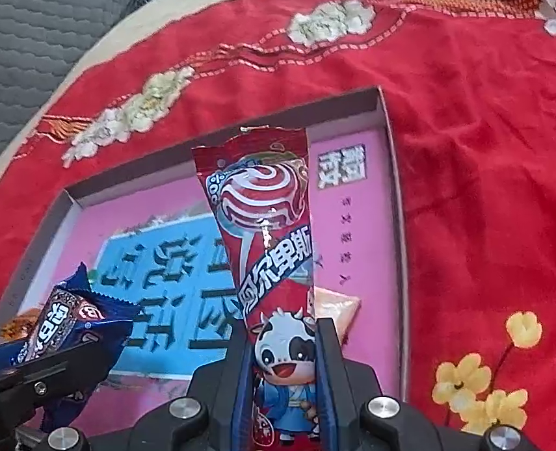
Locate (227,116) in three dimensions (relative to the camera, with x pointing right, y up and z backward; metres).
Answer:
(-0.043, 0.092, -0.329)

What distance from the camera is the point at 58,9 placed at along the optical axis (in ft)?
2.84

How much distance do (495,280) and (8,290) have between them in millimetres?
343

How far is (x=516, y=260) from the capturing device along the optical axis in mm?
155

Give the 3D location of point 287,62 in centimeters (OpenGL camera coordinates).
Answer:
(0.8, 15.1, -34.8)

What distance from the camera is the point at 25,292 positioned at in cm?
28.8

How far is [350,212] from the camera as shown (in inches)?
8.48

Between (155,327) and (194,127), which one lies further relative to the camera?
(194,127)

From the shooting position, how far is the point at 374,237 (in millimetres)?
197

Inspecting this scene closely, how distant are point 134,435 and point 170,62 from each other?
0.52 meters

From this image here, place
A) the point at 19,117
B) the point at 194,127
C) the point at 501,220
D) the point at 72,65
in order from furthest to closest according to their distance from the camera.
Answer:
the point at 72,65 → the point at 19,117 → the point at 194,127 → the point at 501,220

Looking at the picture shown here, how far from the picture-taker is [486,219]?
0.553 ft

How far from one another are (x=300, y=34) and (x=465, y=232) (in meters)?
0.29

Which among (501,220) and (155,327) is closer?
(501,220)

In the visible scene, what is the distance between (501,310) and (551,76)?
0.17 metres

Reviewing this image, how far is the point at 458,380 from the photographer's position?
13.7 cm

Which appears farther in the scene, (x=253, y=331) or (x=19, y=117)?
(x=19, y=117)

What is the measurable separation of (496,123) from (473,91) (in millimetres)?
32

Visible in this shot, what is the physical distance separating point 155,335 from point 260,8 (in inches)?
17.52

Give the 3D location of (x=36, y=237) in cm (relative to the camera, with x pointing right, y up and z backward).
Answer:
(-21.6, -1.0, -31.1)

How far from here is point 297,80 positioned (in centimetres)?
32.0

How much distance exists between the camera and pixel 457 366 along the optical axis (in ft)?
0.46

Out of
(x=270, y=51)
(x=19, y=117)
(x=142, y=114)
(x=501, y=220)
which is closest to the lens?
(x=501, y=220)
